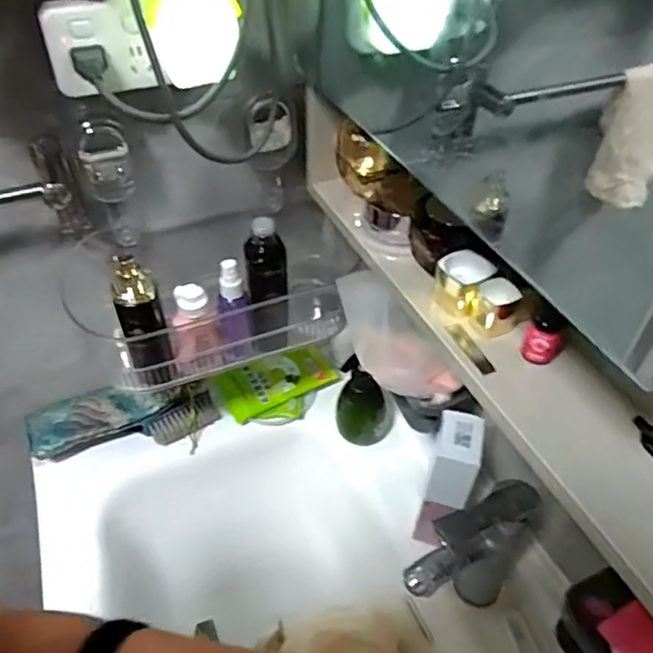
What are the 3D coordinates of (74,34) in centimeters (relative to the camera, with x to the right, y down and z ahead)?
(-19.8, -22.8, 46.3)

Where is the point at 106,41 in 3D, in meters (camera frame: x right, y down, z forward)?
(-0.178, -0.230, 0.477)

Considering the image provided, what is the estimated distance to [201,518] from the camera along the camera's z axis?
0.764m

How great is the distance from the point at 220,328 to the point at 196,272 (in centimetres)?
11.4

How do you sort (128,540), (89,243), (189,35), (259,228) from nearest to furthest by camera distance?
(189,35) → (259,228) → (89,243) → (128,540)

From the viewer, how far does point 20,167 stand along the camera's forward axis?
0.561 metres

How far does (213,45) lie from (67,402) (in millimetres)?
470

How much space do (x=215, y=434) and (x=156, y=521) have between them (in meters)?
0.140

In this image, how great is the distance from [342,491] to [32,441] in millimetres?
400

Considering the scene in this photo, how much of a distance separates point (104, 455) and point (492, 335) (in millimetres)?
515

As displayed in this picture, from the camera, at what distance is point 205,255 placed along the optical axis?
679 millimetres

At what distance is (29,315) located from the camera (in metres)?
0.621

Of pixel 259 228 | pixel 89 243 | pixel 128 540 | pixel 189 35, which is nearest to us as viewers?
pixel 189 35

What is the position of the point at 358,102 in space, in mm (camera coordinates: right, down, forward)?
(34, -239, 643)

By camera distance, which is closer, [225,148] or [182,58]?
[182,58]

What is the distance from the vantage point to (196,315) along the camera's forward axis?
57.1 centimetres

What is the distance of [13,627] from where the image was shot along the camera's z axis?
28.8cm

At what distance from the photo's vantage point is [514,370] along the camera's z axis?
0.454 metres

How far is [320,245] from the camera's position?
2.440ft

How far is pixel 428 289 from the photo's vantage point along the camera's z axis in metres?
0.526

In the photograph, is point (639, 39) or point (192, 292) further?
point (639, 39)

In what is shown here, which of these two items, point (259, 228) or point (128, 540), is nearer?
point (259, 228)

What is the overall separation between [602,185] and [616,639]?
606 millimetres
